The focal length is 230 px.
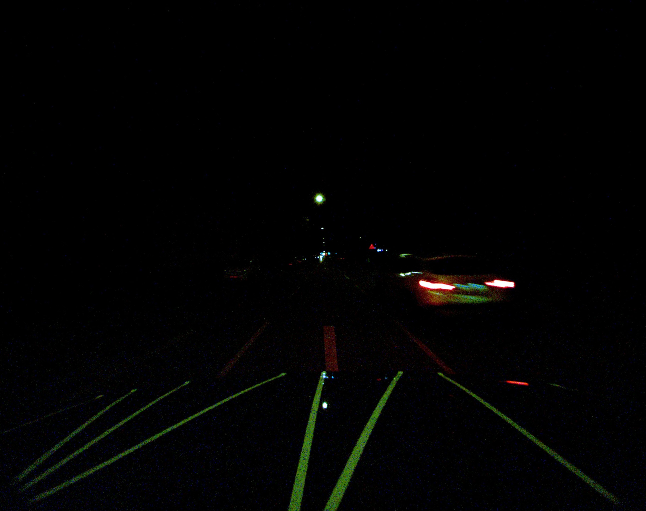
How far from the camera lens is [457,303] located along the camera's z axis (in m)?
3.35

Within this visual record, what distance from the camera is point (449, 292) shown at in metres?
3.46

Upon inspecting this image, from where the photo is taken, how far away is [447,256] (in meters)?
12.4

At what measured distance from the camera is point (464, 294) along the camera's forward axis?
3.29 meters

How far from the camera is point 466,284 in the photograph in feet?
11.0

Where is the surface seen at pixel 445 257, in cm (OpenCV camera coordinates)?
(673, -4, 1262)

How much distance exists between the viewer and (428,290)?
4.05 metres

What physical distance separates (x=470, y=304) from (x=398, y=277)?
2571 mm

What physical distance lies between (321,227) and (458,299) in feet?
170

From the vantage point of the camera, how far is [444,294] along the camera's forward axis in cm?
356

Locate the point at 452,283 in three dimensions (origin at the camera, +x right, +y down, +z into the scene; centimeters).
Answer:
(200, 39, 354)

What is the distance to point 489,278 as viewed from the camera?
363 centimetres

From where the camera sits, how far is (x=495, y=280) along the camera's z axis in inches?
142

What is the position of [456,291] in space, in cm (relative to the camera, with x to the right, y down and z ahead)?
(197, 50, 337)

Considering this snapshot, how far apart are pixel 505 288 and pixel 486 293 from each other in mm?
338
